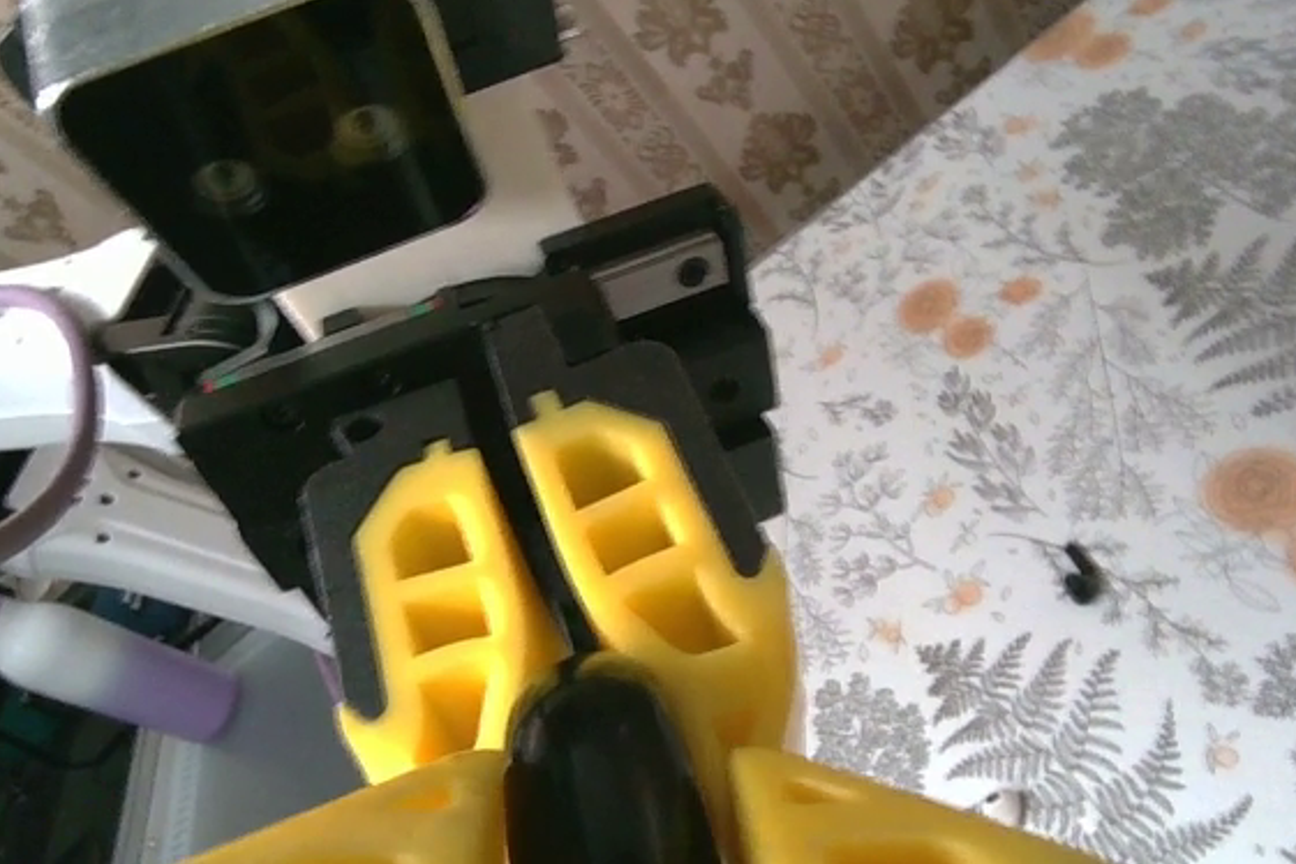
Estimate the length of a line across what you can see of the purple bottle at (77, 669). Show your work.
True span ≈ 7.3 cm
Edge pixels: (65, 704), (95, 618)
Span in the image = √((95 − 65)² + (704 − 618)²) = 91 px
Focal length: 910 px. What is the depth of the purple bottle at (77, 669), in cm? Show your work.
Distance from the camera = focal length × true span / span in the image = 910 × 7.3 / 91 = 73.0 cm
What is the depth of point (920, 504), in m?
0.49
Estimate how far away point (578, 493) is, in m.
0.13
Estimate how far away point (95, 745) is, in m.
2.87
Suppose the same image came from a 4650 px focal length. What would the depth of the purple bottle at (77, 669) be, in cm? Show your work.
Distance from the camera = focal length × true span / span in the image = 4650 × 7.3 / 91 = 373.0 cm
